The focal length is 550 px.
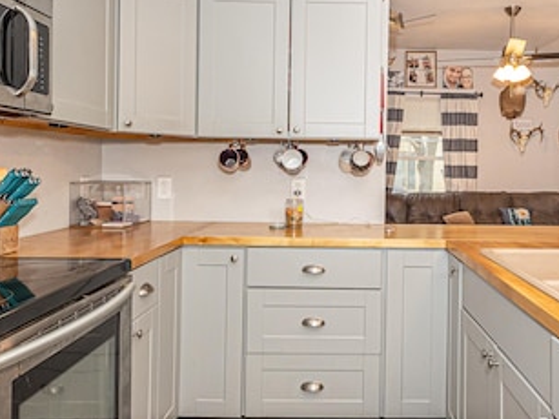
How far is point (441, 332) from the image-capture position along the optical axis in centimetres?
247

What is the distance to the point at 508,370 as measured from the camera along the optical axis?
5.02 ft

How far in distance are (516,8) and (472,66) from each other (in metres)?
1.88

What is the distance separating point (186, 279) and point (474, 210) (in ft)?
14.3

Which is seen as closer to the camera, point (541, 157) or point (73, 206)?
point (73, 206)

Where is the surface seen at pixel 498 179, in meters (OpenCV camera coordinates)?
(2.66, -0.37, 6.46)

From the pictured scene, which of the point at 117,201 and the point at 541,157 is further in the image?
the point at 541,157

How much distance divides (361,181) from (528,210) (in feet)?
12.3

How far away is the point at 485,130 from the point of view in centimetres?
640

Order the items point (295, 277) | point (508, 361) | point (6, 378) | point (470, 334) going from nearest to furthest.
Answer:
1. point (6, 378)
2. point (508, 361)
3. point (470, 334)
4. point (295, 277)

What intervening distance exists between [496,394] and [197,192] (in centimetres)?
194

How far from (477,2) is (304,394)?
351cm

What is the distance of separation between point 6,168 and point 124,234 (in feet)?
1.85

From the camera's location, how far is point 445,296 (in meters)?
2.45

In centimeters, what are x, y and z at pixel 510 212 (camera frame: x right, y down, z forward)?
(247, 3, 569)

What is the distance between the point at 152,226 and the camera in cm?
289

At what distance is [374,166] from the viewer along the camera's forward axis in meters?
3.00

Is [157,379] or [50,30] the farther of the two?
[157,379]

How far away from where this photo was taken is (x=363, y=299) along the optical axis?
8.17 feet

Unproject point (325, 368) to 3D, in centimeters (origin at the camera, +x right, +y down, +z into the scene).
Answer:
(22, 70, 254)

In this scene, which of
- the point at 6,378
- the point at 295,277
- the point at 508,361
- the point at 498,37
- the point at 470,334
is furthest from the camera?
the point at 498,37

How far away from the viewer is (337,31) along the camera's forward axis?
268 centimetres

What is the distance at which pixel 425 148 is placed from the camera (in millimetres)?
6526
